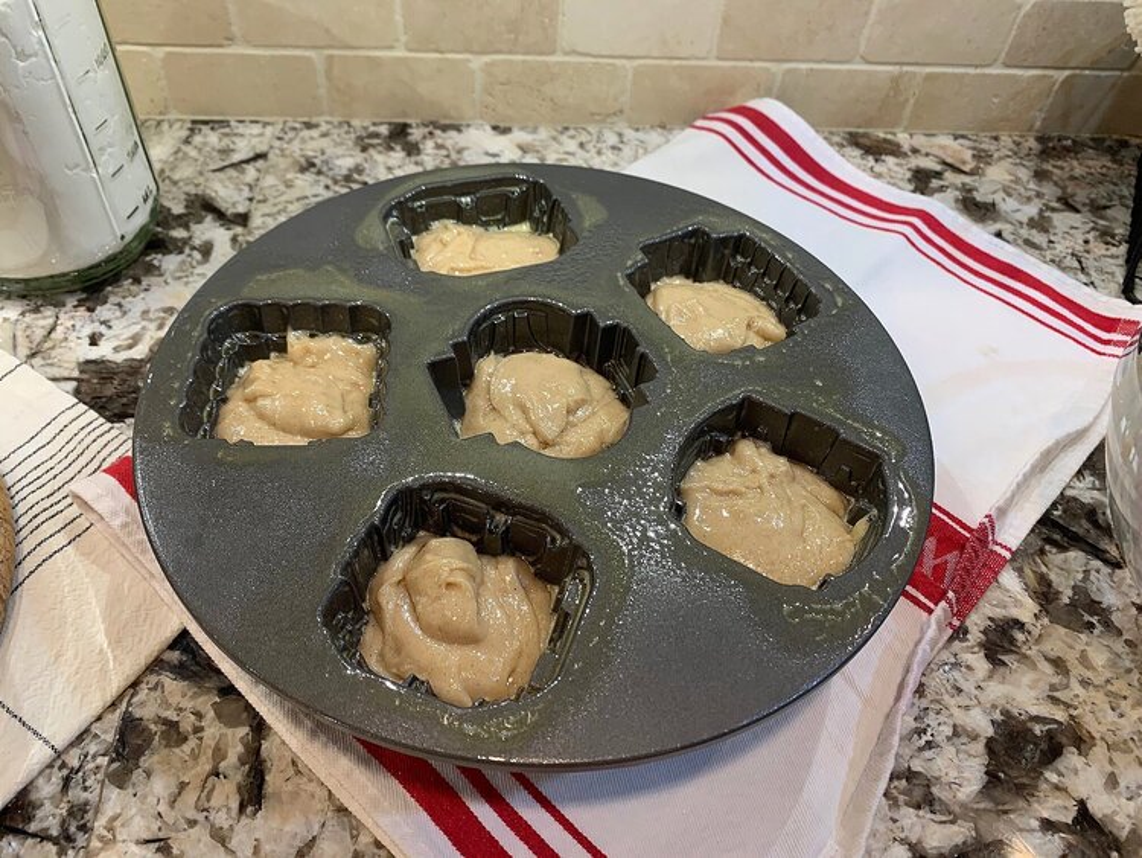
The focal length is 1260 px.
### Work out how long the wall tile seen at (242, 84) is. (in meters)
At its longest, the wall tile seen at (242, 84) measures roughly 0.093 m.

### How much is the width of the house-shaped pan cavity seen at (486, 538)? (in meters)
Side to side, the width of the house-shaped pan cavity seen at (486, 538) is about 0.094 m.

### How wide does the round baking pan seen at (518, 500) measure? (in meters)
Edge to edge, the round baking pan seen at (518, 500) spans 0.309 m.

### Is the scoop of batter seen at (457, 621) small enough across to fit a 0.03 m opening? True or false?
false

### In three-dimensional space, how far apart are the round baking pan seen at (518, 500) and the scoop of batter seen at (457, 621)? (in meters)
Measured in 3D, the distance from the round baking pan seen at (518, 500) to the scoop of batter seen at (457, 621) is 0.053 m.

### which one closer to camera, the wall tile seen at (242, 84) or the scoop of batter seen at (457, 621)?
Of the wall tile seen at (242, 84) and the scoop of batter seen at (457, 621), nearest the camera position is the scoop of batter.

